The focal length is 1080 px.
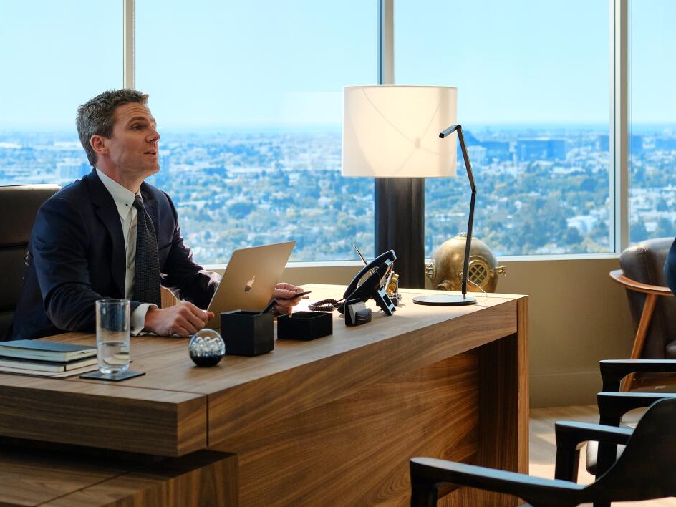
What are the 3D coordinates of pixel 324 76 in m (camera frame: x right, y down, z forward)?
(-0.07, -0.89, 5.39)

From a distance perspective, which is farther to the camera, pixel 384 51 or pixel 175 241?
pixel 384 51

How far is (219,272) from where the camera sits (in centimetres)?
506

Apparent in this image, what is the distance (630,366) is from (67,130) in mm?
3267

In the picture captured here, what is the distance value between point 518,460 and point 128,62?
108 inches

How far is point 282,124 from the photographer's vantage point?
5.39 meters

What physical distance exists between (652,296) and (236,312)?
2.95 m

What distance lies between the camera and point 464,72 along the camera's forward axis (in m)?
5.56

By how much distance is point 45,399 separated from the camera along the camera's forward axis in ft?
6.65

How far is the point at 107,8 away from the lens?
508cm

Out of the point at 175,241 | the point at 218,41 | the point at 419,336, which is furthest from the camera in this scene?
the point at 218,41

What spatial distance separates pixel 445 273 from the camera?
4.91 meters

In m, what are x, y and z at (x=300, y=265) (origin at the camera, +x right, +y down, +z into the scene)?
(-0.19, 0.06, 5.37)

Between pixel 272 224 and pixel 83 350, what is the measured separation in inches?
127

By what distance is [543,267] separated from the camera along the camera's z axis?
5.60m

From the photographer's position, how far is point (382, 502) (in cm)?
298

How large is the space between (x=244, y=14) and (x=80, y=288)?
275 cm

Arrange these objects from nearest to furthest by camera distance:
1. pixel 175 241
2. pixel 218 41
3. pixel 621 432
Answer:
pixel 621 432 < pixel 175 241 < pixel 218 41

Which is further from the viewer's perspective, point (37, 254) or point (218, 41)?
point (218, 41)

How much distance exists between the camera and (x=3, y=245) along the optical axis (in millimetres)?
3182

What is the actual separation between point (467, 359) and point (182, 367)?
142 cm

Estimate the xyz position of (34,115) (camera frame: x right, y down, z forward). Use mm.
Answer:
(-1443, -655, 5053)

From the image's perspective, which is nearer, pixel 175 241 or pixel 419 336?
pixel 419 336
